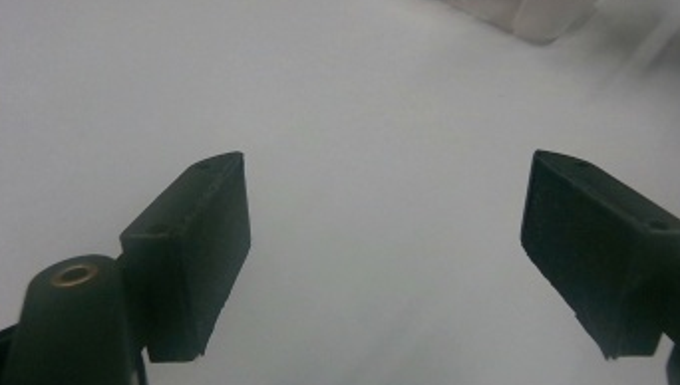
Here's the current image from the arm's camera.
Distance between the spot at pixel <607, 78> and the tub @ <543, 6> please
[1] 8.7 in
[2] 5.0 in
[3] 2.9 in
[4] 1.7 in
[3]
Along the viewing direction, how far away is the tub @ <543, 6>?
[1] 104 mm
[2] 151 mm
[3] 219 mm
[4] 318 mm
[4]
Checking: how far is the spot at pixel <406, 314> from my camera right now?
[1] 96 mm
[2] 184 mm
[2]
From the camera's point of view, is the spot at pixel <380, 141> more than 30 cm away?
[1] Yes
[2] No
[2]
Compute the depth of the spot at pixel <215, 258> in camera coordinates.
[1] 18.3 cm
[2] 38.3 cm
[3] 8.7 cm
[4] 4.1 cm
[3]
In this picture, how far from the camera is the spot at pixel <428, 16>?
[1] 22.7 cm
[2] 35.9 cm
[2]
